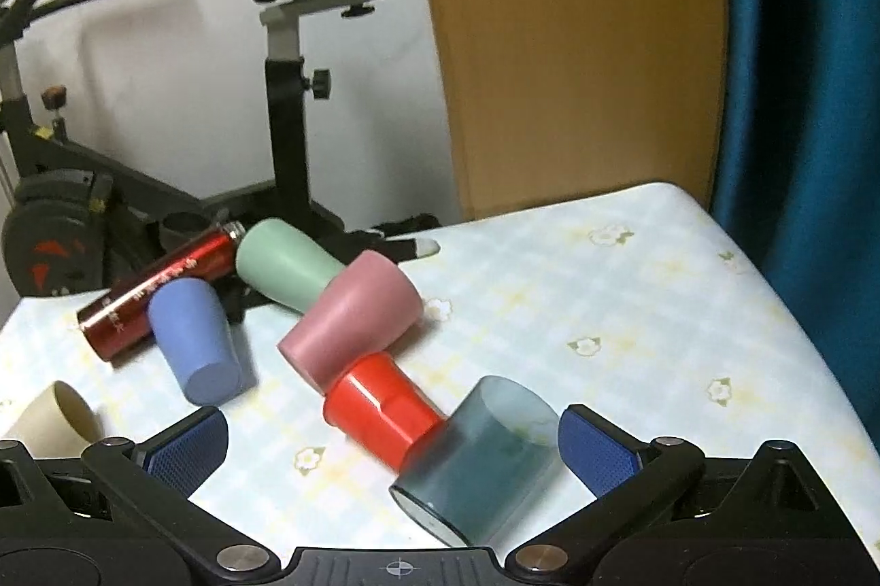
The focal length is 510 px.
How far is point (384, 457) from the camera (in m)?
0.301
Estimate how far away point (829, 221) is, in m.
0.378
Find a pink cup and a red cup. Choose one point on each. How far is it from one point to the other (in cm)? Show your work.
Pink cup: at (369, 304), depth: about 37.0 cm
Red cup: at (373, 402), depth: about 30.8 cm
Difference in the image plane: about 6.0 cm
Depth difference = 37.0 - 30.8 = 6.2 cm
Distance = sqrt(difference in the image plane^2 + depth difference^2) = sqrt(6.0^2 + 6.2^2) = 8.6 cm
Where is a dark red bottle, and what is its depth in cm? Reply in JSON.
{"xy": [112, 323], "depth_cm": 43.4}
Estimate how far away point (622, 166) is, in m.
0.515
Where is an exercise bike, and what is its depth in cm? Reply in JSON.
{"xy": [86, 221], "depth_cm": 83.0}
